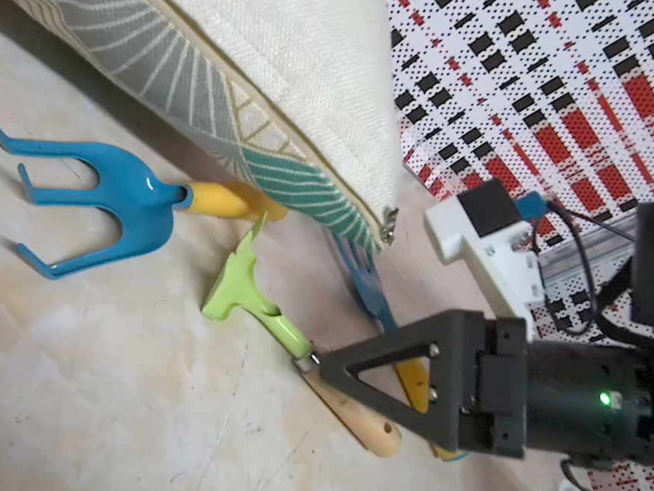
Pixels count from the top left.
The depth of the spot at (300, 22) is 232 mm.
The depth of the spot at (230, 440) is 259 mm.
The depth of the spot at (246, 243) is 315 mm.
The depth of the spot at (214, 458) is 245 mm.
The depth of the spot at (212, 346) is 279 mm.
